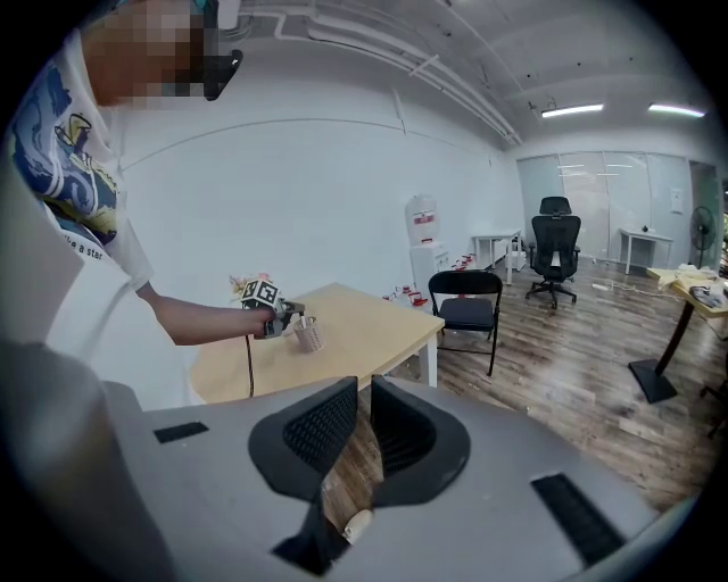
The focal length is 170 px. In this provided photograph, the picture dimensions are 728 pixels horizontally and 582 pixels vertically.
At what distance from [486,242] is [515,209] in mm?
1772

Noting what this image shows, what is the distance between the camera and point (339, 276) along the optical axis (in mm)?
1371

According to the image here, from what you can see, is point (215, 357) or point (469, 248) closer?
point (215, 357)

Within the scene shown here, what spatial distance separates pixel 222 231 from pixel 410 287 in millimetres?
1580

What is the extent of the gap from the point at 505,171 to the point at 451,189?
8.606 ft

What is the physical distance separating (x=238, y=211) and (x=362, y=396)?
5.047 ft

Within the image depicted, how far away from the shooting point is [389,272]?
1.614m

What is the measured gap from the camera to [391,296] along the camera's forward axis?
1572mm

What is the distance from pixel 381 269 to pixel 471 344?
1.042 m

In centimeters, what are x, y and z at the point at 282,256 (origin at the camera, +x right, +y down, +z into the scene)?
(-57.8, -25.8, 112.5)

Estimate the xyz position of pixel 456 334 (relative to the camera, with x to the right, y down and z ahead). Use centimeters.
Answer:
(86.8, 39.7, 149.7)

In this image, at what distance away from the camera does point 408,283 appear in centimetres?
176.9

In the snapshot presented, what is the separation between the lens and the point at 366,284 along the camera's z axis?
1.514 meters

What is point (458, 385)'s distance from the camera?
39.49 inches

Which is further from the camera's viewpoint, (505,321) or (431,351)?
(505,321)

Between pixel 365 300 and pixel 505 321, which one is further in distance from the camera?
pixel 505 321

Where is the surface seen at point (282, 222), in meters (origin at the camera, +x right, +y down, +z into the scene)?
(-0.572, -0.492, 1.079)

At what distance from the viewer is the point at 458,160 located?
1.903 m

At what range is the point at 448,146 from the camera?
5.793ft

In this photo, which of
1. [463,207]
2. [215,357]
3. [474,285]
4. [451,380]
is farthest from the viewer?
[463,207]

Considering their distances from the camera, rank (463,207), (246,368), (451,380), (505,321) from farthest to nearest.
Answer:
1. (463,207)
2. (505,321)
3. (451,380)
4. (246,368)

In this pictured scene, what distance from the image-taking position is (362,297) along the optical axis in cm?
92.4

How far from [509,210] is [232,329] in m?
4.824
